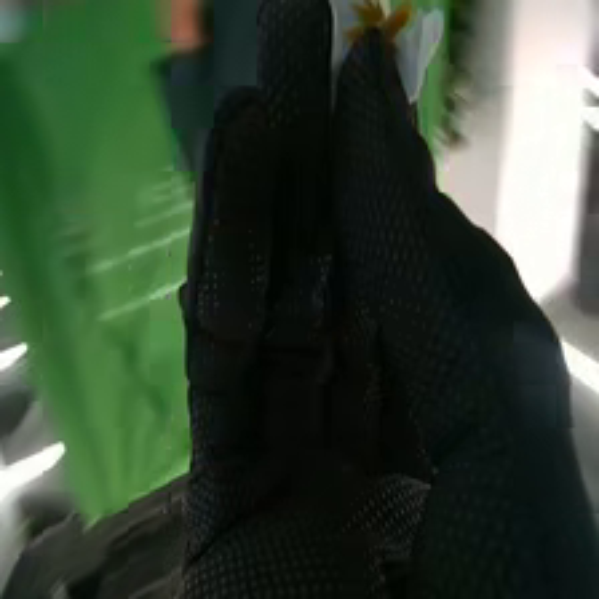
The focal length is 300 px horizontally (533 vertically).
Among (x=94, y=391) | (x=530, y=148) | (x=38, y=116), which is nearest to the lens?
(x=38, y=116)

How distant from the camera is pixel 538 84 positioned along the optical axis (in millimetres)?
2460

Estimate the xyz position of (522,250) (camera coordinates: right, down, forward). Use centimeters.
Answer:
(200.2, -24.3, 271.9)

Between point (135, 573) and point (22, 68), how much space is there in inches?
84.83

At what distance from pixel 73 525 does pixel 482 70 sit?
4329 mm

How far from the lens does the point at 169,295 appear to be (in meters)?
1.30

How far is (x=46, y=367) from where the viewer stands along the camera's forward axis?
3.859ft

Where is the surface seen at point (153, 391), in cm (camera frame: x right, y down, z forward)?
(-66.5, 23.7, 134.7)

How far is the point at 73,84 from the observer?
3.453ft

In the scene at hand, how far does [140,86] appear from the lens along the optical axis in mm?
1133

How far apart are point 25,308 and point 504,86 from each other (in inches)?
127.44

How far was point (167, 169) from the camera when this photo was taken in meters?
1.22

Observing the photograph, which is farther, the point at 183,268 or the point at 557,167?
the point at 557,167

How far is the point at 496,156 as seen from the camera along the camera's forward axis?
2.64 metres

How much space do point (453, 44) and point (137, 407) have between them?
10.492ft

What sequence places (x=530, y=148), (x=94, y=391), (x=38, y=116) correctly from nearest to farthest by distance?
(x=38, y=116)
(x=94, y=391)
(x=530, y=148)

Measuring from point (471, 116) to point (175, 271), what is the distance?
279.2cm

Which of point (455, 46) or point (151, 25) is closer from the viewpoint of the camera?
point (151, 25)

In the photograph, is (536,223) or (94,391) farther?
(536,223)

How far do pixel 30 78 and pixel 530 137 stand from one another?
128.13 inches

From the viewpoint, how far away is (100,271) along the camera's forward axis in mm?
1183

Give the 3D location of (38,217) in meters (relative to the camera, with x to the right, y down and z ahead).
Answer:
(-0.950, -0.162, 1.080)

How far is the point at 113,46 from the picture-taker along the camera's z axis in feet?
3.55
